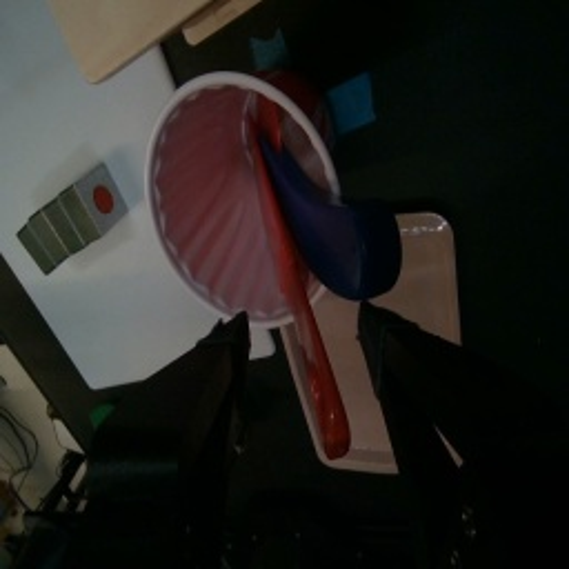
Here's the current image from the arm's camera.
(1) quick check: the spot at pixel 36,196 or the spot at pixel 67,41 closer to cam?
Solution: the spot at pixel 67,41
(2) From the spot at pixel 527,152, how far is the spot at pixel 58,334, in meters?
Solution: 0.482 meters
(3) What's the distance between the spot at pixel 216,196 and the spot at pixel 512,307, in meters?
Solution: 0.236 meters
